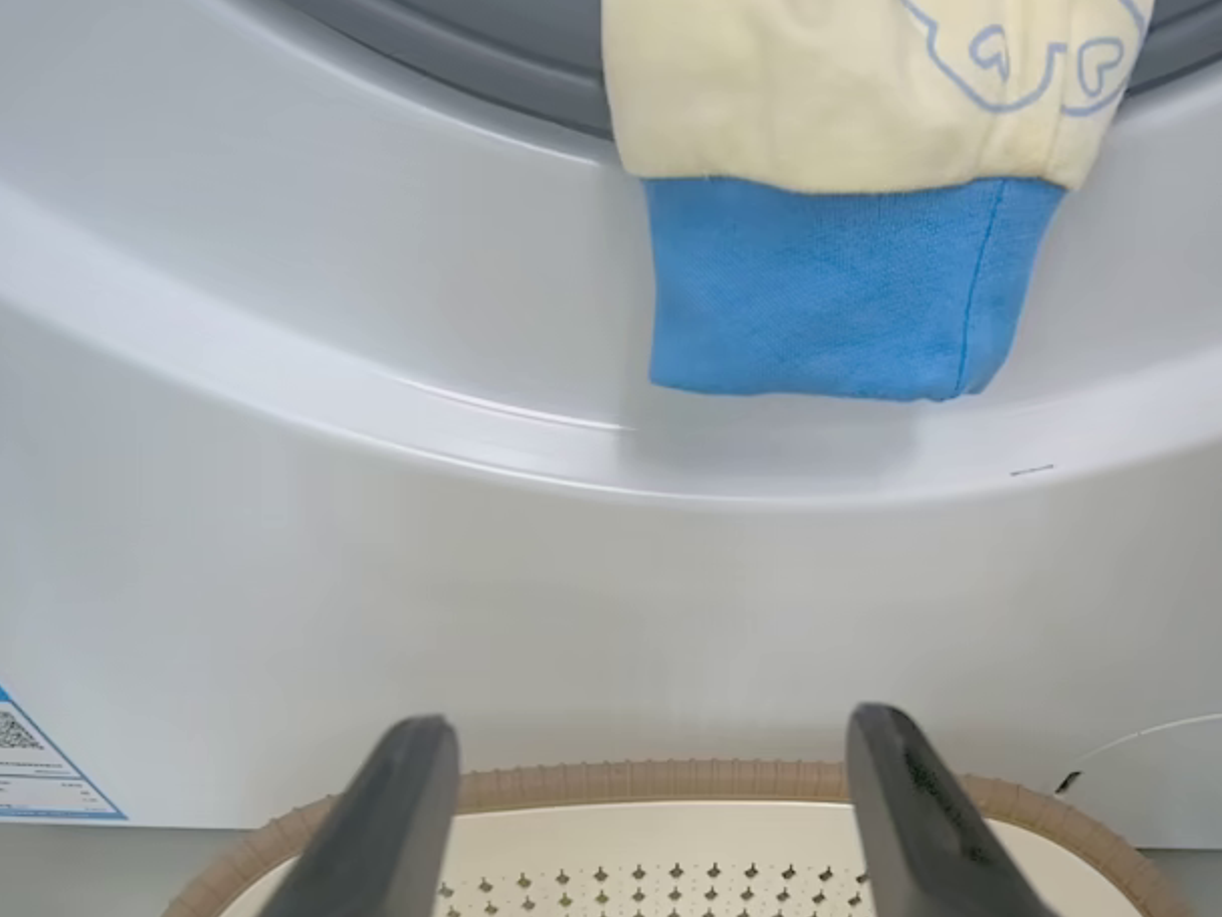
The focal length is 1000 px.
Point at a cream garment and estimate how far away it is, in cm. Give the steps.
Position in the image: (875, 47)
Endpoints: (603, 28), (1144, 28)
Size in pixels = 1144 - 603 = 541 px
True size ≈ 9.1 cm
Depth = focal length · true size / size in pixels = 1000 · 9.1 / 541 = 16.8 cm
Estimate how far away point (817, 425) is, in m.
0.239
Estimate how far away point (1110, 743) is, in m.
0.343
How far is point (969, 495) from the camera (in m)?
0.238
